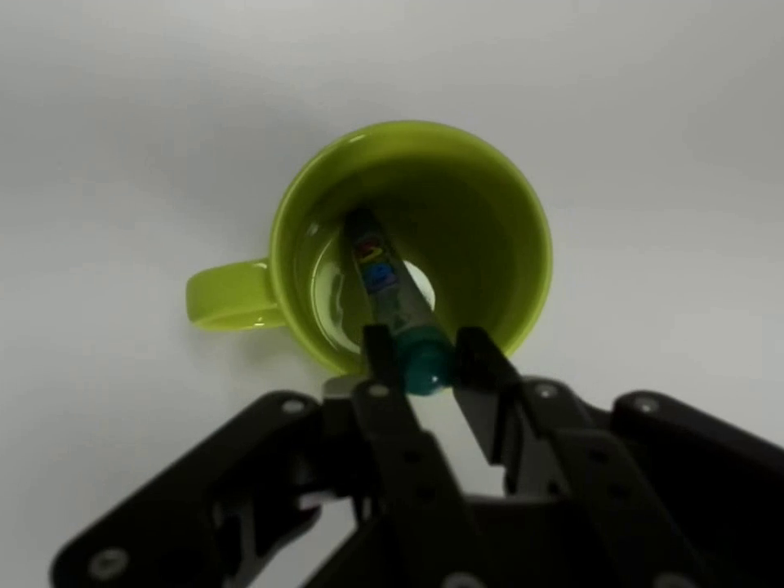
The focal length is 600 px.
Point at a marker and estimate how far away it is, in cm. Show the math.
Location: (403, 311)
Edge pixels: (373, 310), (418, 290)
Size in the image = √((418 - 373)² + (310 - 290)²) = 49 px
Actual size ≈ 1.5 cm
Depth = focal length × actual size / size in the image = 600 × 1.5 / 49 = 18.4 cm
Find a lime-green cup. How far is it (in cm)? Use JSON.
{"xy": [446, 193], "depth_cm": 21.1}
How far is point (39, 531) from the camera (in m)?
0.276
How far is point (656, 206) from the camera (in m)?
0.276
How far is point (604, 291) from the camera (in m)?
0.273
